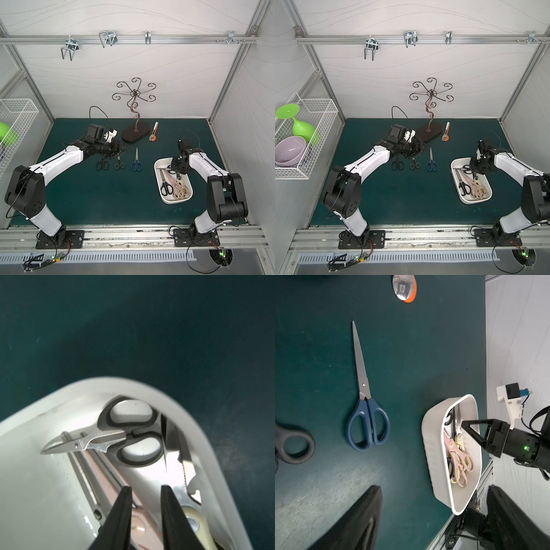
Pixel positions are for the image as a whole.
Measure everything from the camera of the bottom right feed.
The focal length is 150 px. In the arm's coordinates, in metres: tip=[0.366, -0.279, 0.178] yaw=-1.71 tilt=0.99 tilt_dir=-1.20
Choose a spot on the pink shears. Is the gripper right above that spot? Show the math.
Pink shears: pixel (452, 452)
Where the gripper would land: (331, 446)
Offset right in the image ≈ 0.259 m
Offset up in the image ≈ -0.068 m
Image right, in the arm's axes = (cos(yaw), sin(yaw)) = (cos(-1.71), sin(-1.71)) = (-0.139, -0.990)
Image up, in the arm's axes = (-sin(yaw), cos(yaw)) = (0.990, -0.139)
Move = offset right × image right + offset up × image up = 0.259 × (-0.139, -0.990) + (-0.068) × (0.990, -0.139) = (-0.103, -0.247) m
Target = tip + move = (0.366, -0.279) + (-0.103, -0.247) = (0.263, -0.526) m
Distance to move = √((-0.103)² + (-0.247)²) = 0.268 m
Lined up (within 0.02 m)? 0.268 ≥ 0.02, so no
